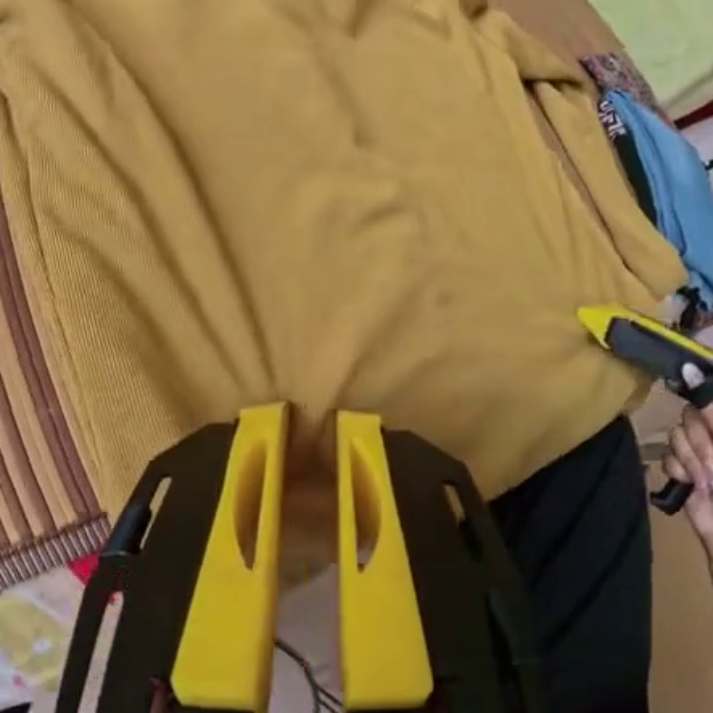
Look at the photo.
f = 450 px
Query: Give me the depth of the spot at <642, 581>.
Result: 43.1 centimetres
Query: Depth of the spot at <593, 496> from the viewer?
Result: 46.4 centimetres
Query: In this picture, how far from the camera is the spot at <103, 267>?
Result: 19.0 centimetres
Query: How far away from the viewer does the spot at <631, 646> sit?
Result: 39.9 centimetres
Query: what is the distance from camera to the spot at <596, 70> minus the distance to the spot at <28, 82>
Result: 60.7 centimetres
